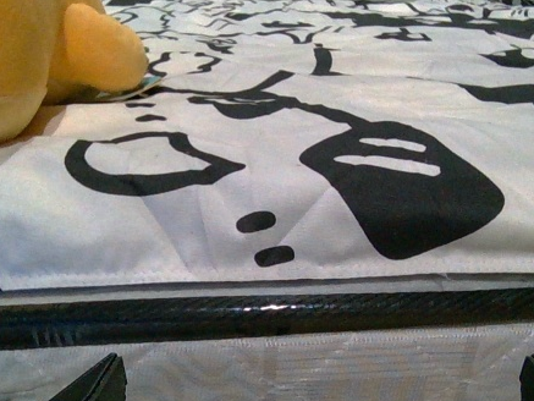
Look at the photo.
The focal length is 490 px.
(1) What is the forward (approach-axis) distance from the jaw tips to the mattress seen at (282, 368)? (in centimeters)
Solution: 7.7 cm
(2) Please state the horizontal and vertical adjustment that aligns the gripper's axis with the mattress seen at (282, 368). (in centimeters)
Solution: left 0.7 cm, down 6.9 cm
